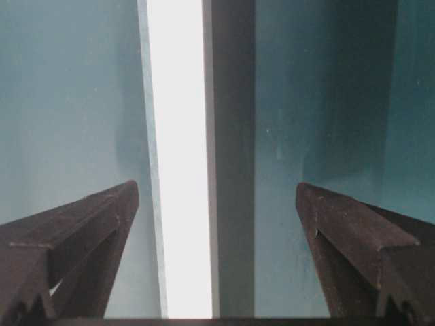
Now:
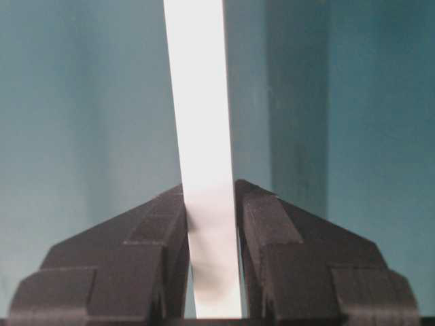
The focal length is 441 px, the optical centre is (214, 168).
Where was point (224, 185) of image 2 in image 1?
moved
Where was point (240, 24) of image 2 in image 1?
[226, 50]
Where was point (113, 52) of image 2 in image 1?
[40, 84]
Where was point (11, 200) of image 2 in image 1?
out of view
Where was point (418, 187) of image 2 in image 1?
out of view
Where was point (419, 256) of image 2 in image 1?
out of view
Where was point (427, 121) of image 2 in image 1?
out of view
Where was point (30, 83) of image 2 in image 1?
out of view
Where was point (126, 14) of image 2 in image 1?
[59, 29]
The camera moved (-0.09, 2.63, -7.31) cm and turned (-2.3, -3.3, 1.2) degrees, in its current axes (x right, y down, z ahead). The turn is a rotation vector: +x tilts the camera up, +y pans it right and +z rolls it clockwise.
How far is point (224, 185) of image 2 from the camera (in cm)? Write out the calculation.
Match in image 1: it moved, so can't triangulate
Estimated depth ≈ 12.5 cm
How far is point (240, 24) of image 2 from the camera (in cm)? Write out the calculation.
Match in image 1: (226, 50)
Lens distortion: small
With the camera's turn undone = (226, 50) rotated by (2.3, 3.3, -1.2) degrees = (249, 30)
Parallax in x = 249 - 240 = 9 px, too small to triangulate
Estimated depth ≈ 22.6 cm
